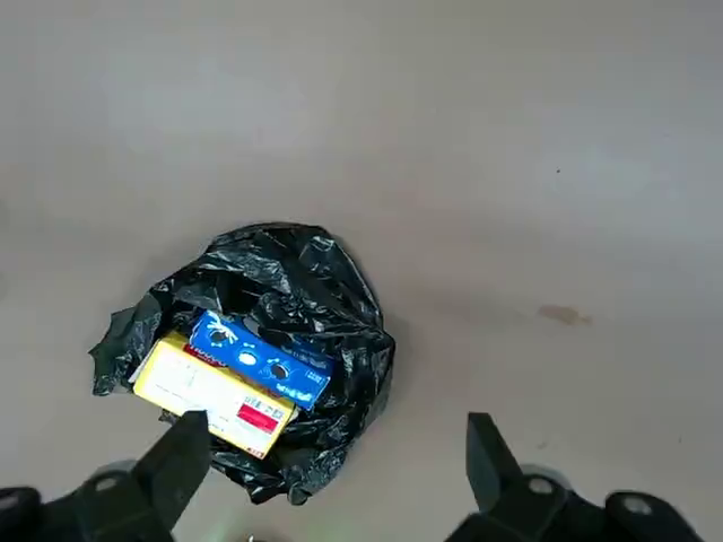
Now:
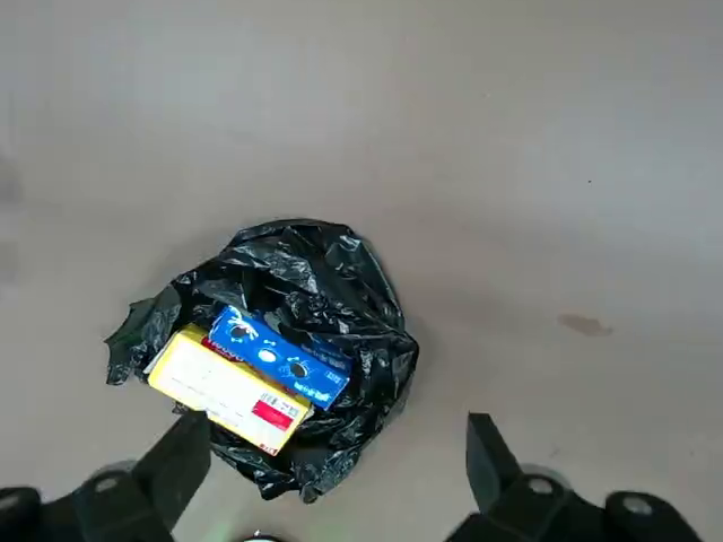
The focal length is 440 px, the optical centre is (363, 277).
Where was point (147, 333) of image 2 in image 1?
[130, 342]
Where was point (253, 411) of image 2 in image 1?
[238, 415]
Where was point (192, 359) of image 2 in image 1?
[175, 366]
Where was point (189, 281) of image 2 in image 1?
[167, 288]
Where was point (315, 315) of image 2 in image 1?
[290, 315]
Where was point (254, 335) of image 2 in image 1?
[234, 339]
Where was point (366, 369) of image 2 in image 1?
[348, 369]
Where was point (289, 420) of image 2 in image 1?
[274, 422]
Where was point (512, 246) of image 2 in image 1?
[485, 240]
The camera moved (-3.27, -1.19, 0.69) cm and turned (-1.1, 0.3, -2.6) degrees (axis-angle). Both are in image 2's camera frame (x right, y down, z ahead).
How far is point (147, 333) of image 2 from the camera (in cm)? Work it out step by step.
Match in image 1: (130, 342)
Lens distortion: small
With the camera's turn undone = (130, 342) rotated by (1.1, -0.3, 2.6) degrees = (125, 323)
Shift in x = 125 − 147 = -22 px
Pixels from centre = 125 − 363 = -238 px
Depth = (focal length × move right − pixels from centre × move ahead) ÷ shift = (440 × (-3.27) − (-238) × 0.69) ÷ (-22) = (-1438.8 − (-164.22)) ÷ (-22) = -1274.58 ÷ (-22) = 57.9 cm
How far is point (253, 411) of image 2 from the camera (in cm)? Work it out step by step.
Match in image 1: (238, 415)
Lens distortion: small
With the camera's turn undone = (238, 415) rotated by (1.1, -0.3, 2.6) degrees = (230, 400)
Shift in x = 230 − 253 = -23 px
Pixels from centre = 230 − 363 = -133 px
Depth = (focal length × move right − pixels from centre × move ahead) ÷ shift = (440 × (-3.27) − (-133) × 0.69) ÷ (-23) = (-1438.8 − (-91.77)) ÷ (-23) = -1347.03 ÷ (-23) = 58.6 cm
